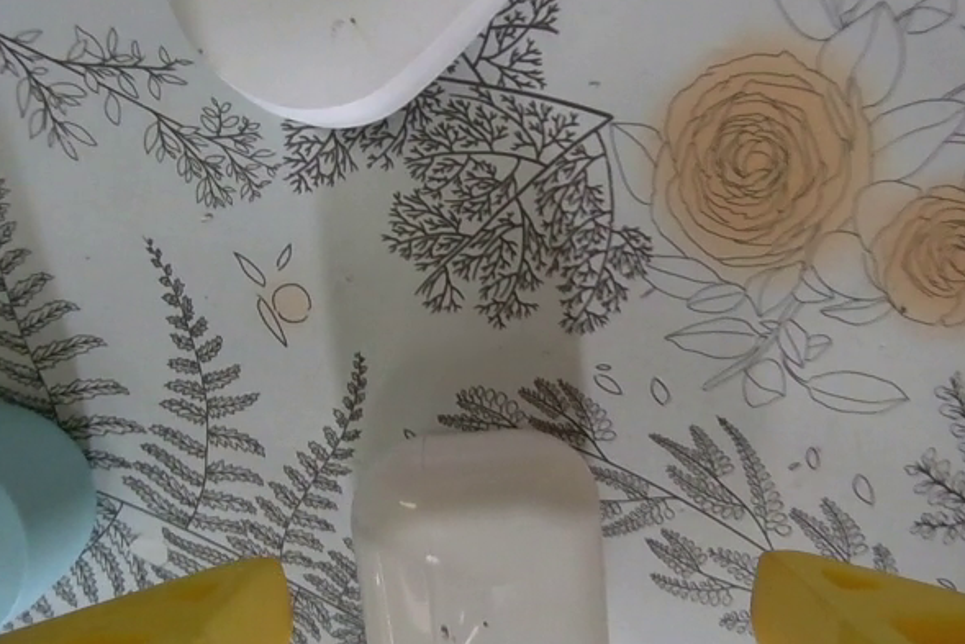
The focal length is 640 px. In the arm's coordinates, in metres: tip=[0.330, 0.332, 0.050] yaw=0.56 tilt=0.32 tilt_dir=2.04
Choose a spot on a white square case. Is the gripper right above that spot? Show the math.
White square case: pixel (482, 580)
Where the gripper would land: (518, 548)
Gap right in the image ≈ -0.005 m
Gap up in the image ≈ -0.005 m
Image right, in the arm's axes = (cos(yaw), sin(yaw)) = (cos(0.56), sin(0.56)) = (0.847, 0.531)
Image up, in the arm's axes = (-sin(yaw), cos(yaw)) = (-0.531, 0.847)
Move = gap right * image right + gap up * image up = -0.005 * (0.847, 0.531) + (-0.005) * (-0.531, 0.847) = (-0.002, -0.007) m
New position = tip + move = (0.330, 0.332) + (-0.002, -0.007) = (0.328, 0.325) m
Length of the move = sqrt((-0.002)^2 + (-0.007)^2) = 0.007 m
Lined up (within 0.02 m)? 0.007 < 0.02, so yes
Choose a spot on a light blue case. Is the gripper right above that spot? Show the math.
Light blue case: pixel (27, 507)
Where the gripper would land: (518, 548)
Gap right in the image ≈ -0.080 m
Gap up in the image ≈ 0.009 m
Image right, in the arm's axes = (cos(yaw), sin(yaw)) = (cos(0.56), sin(0.56)) = (0.847, 0.531)
Image up, in the arm's axes = (-sin(yaw), cos(yaw)) = (-0.531, 0.847)
Move = gap right * image right + gap up * image up = -0.080 * (0.847, 0.531) + 0.009 * (-0.531, 0.847) = (-0.073, -0.035) m
New position = tip + move = (0.330, 0.332) + (-0.073, -0.035) = (0.257, 0.297) m
Length of the move = sqrt((-0.073)^2 + (-0.035)^2) = 0.081 m
Lined up (within 0.02 m)? 0.081 >= 0.02, so no
